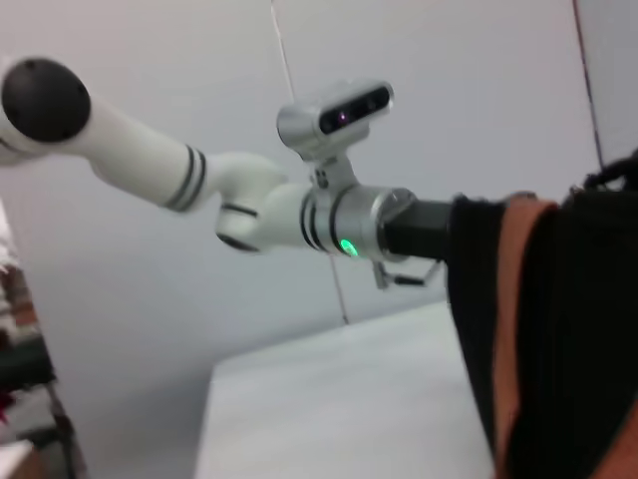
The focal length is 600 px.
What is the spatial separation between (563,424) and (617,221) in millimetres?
93

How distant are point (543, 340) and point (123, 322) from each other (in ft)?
2.228

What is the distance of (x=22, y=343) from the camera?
7.124 feet

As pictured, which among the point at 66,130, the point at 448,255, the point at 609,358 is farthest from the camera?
the point at 66,130

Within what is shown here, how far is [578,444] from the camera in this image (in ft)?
0.853

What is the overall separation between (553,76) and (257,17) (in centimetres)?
42.7

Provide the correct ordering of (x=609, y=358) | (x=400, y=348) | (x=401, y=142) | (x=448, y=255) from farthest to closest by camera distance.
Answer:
(x=401, y=142), (x=400, y=348), (x=448, y=255), (x=609, y=358)

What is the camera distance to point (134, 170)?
1.663ft

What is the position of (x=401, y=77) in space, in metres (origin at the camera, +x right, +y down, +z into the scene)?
(0.105, -0.228, 0.843)

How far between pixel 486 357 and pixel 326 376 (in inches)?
15.87

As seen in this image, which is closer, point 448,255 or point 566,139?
point 448,255

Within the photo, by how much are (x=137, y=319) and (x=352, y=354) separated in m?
0.307

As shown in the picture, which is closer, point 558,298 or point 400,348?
point 558,298

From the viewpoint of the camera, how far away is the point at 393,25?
832 mm

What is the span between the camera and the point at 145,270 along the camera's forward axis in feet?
2.708

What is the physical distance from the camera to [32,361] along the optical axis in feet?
6.960

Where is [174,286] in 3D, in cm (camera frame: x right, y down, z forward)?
(-20.8, 6.3, 83.4)

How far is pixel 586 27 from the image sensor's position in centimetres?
86.5

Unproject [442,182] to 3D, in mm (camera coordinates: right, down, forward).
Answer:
(168, -85, 870)

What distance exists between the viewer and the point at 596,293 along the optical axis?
9.57 inches

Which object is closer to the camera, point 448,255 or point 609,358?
point 609,358

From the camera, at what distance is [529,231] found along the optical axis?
0.256 meters

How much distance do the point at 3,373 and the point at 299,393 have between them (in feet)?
6.047
